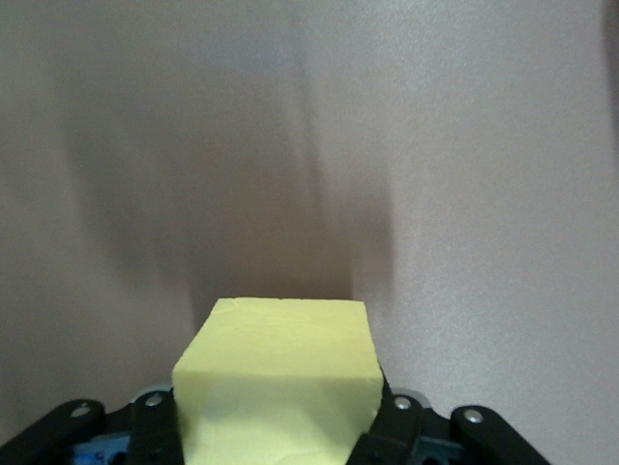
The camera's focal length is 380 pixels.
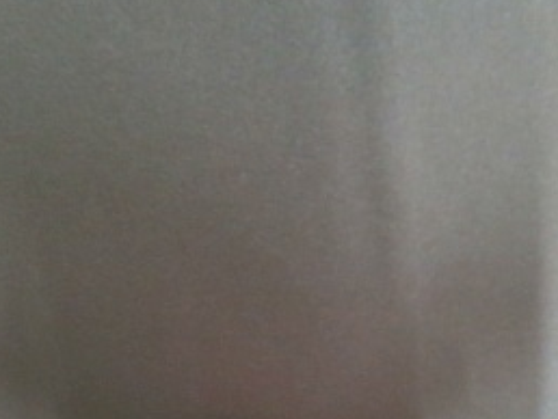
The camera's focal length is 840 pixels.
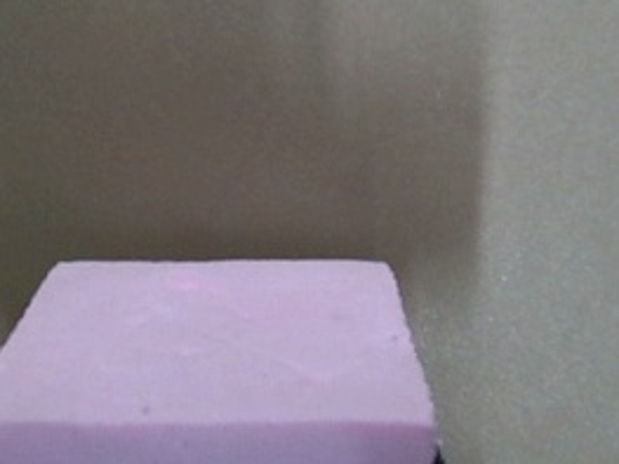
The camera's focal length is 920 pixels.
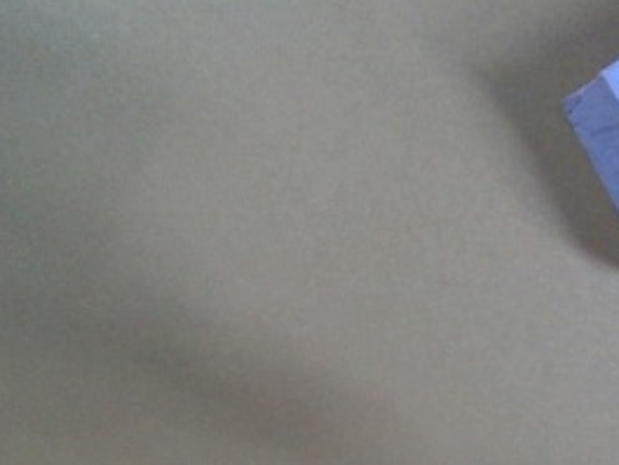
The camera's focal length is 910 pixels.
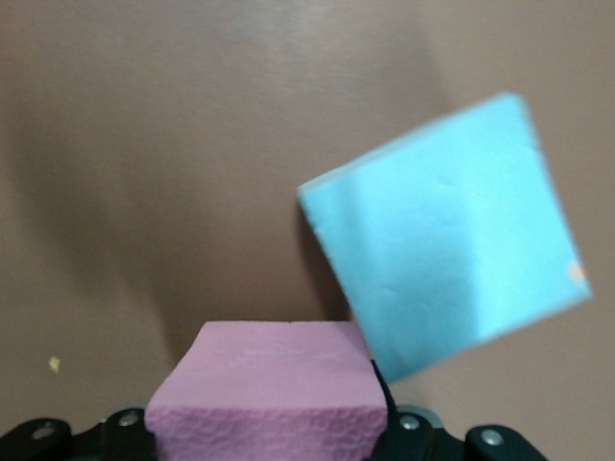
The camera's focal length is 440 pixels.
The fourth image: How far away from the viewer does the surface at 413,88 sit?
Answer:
Estimated at 10.4 inches.
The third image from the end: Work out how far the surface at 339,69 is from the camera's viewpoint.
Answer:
6.8 inches or so.
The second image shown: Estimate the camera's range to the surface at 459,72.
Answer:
I'd say 6.3 inches.
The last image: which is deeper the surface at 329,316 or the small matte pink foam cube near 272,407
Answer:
Probably the surface at 329,316.
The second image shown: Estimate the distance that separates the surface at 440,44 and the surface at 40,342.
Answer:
Close to 3.8 inches.
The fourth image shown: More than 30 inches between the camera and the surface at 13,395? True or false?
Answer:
false
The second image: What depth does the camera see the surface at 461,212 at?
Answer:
About 6.3 inches from the camera.
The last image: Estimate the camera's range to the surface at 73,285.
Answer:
Around 6.8 inches.
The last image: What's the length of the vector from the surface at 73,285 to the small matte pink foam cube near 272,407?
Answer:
4.4 inches
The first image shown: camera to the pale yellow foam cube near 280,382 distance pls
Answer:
It's 4.4 inches away.
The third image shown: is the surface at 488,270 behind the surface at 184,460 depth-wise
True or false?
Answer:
true
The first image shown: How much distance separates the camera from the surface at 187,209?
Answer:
That's 6.9 inches.
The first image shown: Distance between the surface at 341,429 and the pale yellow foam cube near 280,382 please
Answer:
About 0.9 inches.
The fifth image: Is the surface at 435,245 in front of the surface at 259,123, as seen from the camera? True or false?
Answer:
true
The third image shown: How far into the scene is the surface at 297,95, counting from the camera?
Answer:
About 6.9 inches from the camera.
